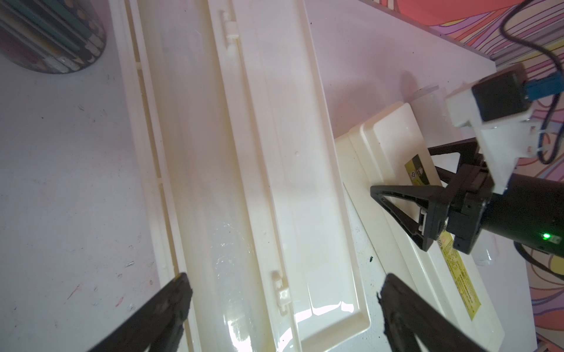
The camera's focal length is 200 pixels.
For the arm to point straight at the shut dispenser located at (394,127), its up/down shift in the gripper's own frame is 26 millimeters up.
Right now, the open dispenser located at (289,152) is 106 millimeters from the gripper tips.
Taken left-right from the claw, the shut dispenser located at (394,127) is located 137 millimeters to the right.
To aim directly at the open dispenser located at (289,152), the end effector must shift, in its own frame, up.
